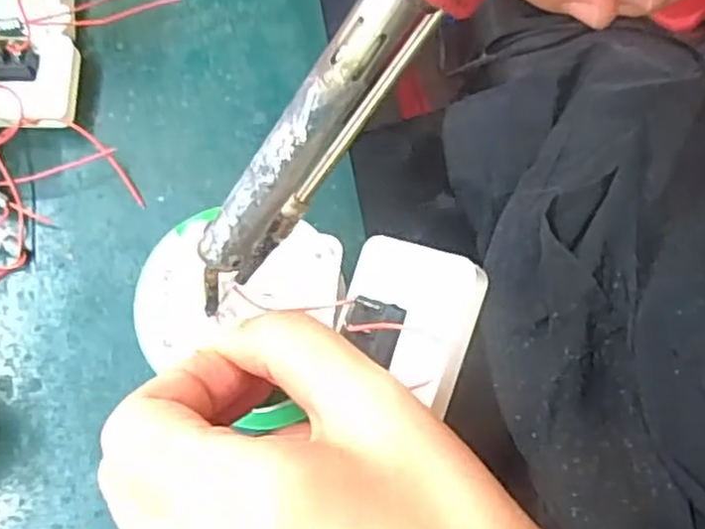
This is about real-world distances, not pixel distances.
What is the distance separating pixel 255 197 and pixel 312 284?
44mm

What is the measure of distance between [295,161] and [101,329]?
0.15 m

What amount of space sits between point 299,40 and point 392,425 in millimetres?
217

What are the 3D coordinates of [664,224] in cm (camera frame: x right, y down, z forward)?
(12.9, -1.6, 29.9)

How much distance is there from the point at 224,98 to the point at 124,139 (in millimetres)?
47

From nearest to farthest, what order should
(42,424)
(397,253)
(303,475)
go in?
(303,475), (397,253), (42,424)

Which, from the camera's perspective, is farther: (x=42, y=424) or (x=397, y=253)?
(x=42, y=424)

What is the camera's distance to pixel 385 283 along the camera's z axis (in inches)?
8.31

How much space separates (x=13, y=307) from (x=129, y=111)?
0.314 ft

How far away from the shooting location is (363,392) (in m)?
0.17

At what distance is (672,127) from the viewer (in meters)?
0.34

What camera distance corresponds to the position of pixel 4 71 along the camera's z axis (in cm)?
31.2

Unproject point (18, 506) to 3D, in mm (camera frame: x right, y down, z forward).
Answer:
(-122, 89, 268)

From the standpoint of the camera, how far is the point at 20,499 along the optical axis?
0.27 m

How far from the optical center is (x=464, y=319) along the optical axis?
0.645 feet

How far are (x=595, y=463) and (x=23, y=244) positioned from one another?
0.30 meters

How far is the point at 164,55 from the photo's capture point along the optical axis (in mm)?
330

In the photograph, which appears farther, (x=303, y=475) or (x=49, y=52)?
(x=49, y=52)

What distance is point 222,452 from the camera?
0.15 meters

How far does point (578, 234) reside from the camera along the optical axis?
41.2 cm

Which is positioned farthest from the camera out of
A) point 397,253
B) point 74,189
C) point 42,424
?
point 74,189

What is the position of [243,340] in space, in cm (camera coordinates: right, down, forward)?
(-2.8, 2.0, 19.0)

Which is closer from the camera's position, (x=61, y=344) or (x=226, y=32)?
(x=61, y=344)
